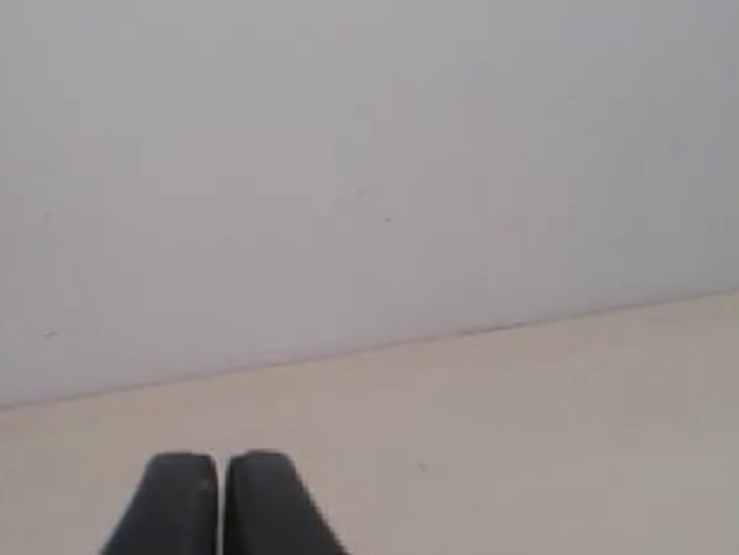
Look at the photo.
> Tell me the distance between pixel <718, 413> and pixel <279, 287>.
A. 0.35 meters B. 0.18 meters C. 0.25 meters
C.
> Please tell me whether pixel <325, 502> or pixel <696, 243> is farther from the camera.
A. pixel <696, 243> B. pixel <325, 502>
A.
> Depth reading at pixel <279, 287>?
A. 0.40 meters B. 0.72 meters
B.
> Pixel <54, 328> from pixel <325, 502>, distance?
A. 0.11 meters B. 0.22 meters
B.
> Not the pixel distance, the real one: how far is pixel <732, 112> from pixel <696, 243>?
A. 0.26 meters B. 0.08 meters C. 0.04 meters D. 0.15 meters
B.
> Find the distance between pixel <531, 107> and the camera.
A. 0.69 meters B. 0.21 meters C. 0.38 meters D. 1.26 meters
A.
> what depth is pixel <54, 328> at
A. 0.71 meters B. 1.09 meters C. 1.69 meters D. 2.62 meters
A.
